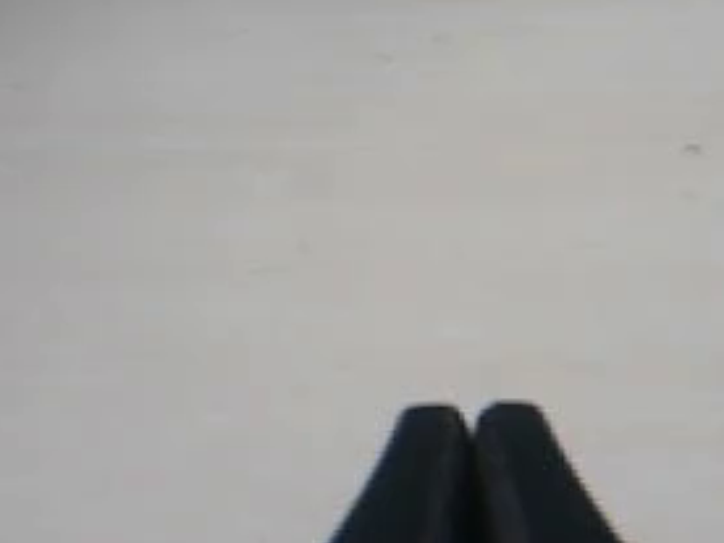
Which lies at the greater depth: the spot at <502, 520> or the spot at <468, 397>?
spot at <468, 397>
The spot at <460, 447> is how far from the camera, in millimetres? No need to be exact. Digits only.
108
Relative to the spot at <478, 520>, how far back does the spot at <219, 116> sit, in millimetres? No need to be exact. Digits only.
508
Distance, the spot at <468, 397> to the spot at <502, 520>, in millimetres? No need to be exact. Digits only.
330
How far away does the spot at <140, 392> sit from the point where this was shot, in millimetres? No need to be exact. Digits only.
448
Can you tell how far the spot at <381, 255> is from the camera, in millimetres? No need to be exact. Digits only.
491
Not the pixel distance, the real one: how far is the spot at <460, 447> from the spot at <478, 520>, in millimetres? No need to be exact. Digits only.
12
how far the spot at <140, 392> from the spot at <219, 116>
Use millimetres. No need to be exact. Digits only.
193
